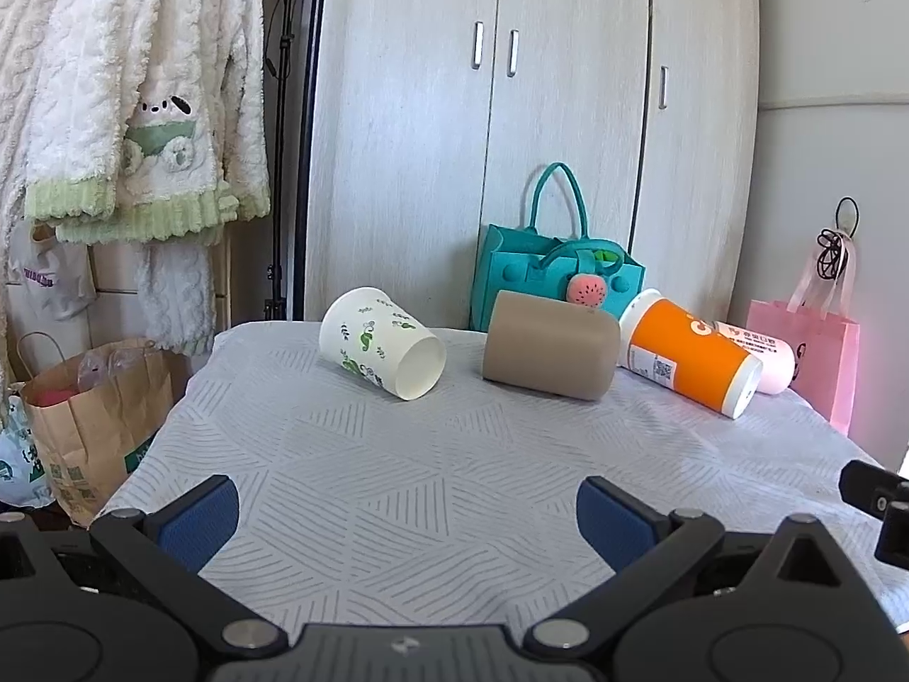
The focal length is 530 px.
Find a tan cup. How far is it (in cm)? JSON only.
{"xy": [549, 356], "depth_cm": 39.6}
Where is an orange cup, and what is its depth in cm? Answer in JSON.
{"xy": [689, 366], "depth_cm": 41.8}
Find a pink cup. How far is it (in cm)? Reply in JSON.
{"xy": [774, 366], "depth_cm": 44.3}
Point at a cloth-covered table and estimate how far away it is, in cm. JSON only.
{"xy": [465, 487], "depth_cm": 29.3}
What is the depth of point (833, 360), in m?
0.728
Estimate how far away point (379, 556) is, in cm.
23.4
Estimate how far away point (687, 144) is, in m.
1.002
